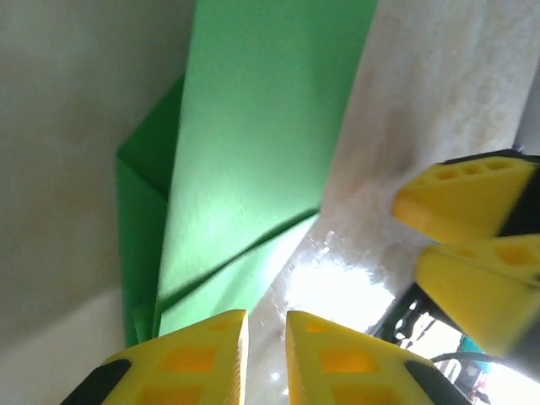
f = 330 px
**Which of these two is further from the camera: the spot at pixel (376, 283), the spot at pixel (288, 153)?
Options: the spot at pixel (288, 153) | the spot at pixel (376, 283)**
the spot at pixel (376, 283)

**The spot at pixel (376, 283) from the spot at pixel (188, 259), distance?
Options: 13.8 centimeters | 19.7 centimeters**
19.7 centimeters

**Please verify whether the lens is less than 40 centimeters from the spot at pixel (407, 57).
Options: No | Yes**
Yes

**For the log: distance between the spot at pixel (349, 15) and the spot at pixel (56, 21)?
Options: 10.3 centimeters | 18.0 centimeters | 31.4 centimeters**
10.3 centimeters

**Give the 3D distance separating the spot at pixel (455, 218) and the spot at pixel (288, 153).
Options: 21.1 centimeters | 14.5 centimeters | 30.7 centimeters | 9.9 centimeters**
9.9 centimeters

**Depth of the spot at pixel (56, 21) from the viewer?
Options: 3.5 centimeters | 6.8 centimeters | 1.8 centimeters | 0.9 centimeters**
6.8 centimeters

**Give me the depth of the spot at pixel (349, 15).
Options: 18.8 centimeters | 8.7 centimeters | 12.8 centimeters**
12.8 centimeters

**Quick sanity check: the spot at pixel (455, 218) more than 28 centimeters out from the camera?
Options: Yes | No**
No

